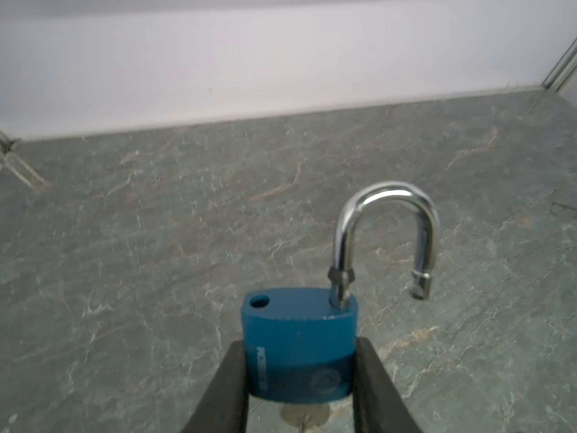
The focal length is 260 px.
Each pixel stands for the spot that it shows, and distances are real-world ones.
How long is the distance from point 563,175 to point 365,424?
1.885 ft

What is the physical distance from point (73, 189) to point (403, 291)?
1.651 feet

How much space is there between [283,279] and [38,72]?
50.9 centimetres

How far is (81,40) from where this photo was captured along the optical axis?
0.41 metres

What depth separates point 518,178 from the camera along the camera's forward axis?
0.42 meters

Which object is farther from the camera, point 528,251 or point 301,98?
point 301,98

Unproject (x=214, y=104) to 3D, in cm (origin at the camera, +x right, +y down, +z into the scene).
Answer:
(-14.8, -21.0, 51.6)

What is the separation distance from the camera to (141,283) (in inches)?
12.86

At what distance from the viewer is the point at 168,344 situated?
0.29 metres

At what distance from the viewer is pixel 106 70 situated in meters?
0.44

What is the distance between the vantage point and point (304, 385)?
8.6cm

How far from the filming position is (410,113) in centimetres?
51.7

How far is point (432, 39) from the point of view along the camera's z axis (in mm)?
489

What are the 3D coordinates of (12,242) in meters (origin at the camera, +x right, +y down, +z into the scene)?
(-0.374, 0.032, 0.362)

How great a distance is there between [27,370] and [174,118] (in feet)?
1.33

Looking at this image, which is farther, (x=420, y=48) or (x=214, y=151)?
(x=420, y=48)

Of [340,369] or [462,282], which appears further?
[462,282]

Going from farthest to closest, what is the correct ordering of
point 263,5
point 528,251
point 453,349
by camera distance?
point 263,5 → point 528,251 → point 453,349

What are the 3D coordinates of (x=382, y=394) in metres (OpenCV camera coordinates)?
(0.025, 0.044, 0.069)

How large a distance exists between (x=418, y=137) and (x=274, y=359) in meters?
0.50

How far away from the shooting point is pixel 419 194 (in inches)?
3.02

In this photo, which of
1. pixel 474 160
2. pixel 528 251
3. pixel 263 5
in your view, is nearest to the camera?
pixel 528 251

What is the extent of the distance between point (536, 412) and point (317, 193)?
0.33m
